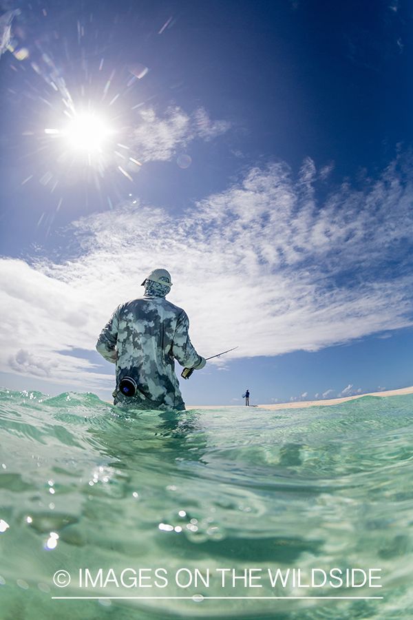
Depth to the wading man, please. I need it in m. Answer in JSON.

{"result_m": 2.08}

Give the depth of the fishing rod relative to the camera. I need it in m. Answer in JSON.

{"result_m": 2.34}

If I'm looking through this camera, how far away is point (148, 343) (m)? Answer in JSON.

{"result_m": 2.09}

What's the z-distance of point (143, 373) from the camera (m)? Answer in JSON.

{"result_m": 2.03}

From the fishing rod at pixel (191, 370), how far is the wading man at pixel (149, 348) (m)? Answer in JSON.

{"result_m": 0.40}

